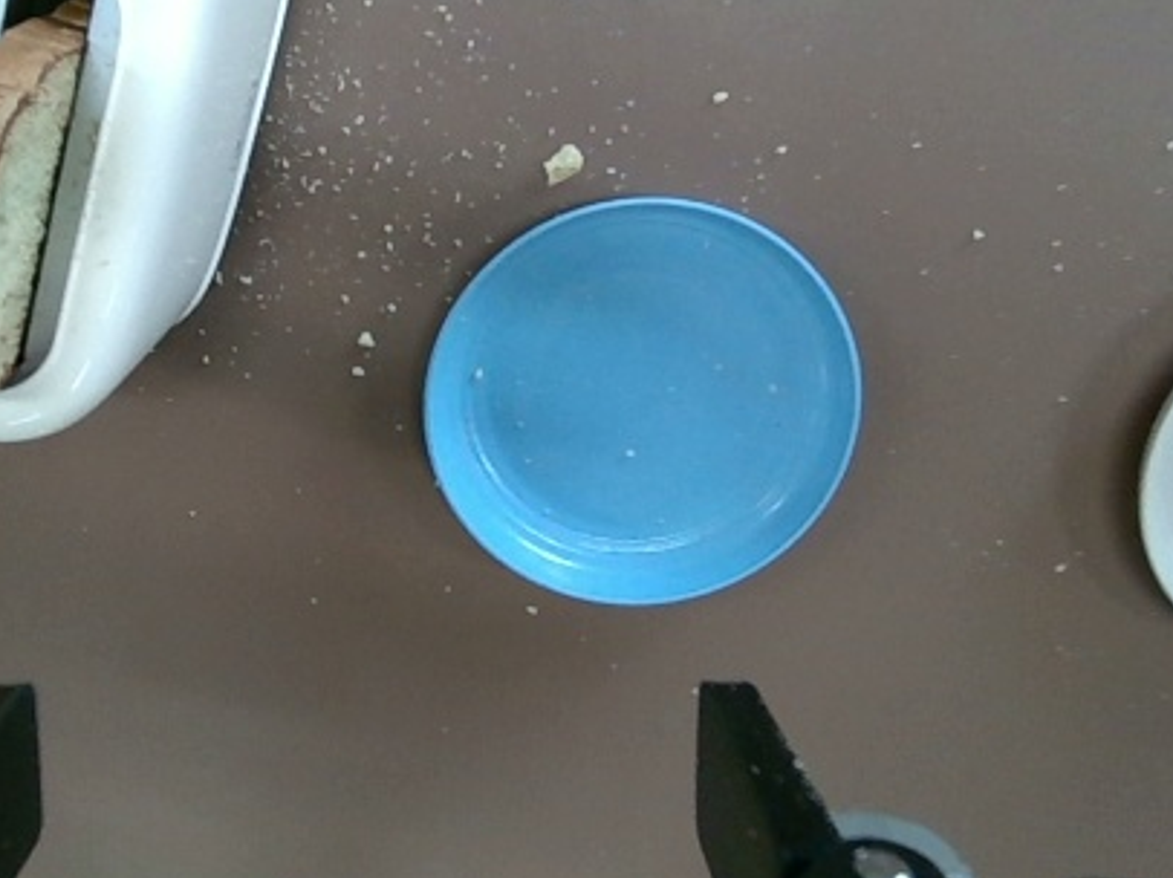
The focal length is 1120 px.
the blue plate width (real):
19.8 centimeters
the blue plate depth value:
52.5 centimeters
